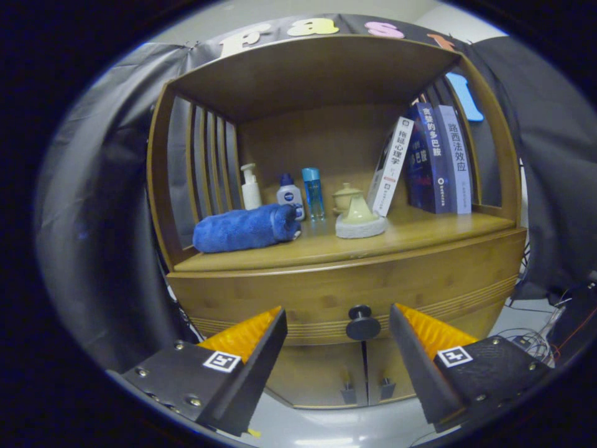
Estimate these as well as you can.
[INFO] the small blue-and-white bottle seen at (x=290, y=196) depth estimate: 50 cm
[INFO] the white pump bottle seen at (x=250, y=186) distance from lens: 50 cm
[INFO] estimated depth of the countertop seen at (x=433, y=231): 23 cm
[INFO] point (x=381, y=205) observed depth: 38 cm
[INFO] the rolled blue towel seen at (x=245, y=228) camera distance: 29 cm
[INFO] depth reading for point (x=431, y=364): 5 cm
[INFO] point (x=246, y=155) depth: 56 cm
